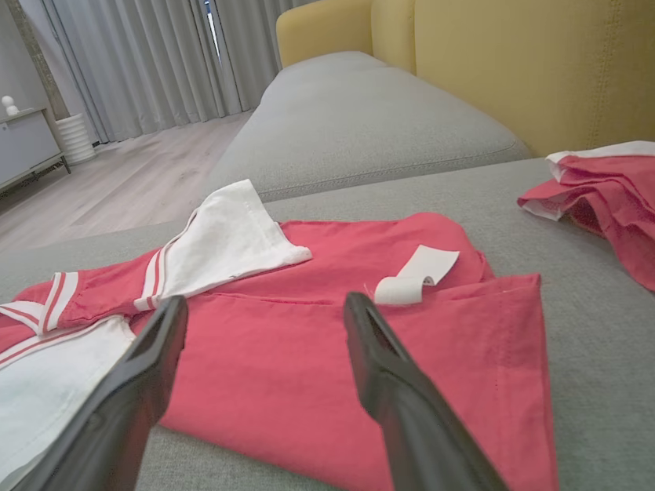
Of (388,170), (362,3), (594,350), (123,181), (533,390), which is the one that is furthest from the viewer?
(362,3)

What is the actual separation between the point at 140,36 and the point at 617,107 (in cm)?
379.0

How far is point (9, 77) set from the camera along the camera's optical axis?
262.4cm

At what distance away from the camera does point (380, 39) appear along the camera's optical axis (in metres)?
2.208

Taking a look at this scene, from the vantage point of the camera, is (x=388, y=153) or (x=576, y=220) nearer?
(x=576, y=220)

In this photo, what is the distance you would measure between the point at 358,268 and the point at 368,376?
178mm

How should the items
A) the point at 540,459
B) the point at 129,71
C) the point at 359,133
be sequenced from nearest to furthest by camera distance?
the point at 540,459 → the point at 359,133 → the point at 129,71

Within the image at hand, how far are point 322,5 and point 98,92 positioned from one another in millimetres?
2328

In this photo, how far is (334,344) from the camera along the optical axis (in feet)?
0.699

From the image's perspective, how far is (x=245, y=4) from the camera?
3262mm

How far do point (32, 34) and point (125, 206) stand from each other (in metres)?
2.100

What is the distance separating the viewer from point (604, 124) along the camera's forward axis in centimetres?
56.4

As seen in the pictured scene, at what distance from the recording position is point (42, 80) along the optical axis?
9.110 feet

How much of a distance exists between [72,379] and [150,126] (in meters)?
3.990

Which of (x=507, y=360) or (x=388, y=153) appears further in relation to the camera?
(x=388, y=153)

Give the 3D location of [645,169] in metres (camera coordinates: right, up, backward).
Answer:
(0.187, 0.044, -0.260)

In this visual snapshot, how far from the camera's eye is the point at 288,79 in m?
1.784

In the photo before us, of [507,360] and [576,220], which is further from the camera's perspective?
[576,220]

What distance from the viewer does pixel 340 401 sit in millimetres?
183

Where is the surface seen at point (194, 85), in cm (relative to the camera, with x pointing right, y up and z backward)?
(-121.4, 147.7, -349.6)

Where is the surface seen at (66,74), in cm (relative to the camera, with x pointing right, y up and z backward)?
(-240.5, 161.0, -331.1)

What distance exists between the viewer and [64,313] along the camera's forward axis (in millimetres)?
246

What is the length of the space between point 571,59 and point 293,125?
46.9cm
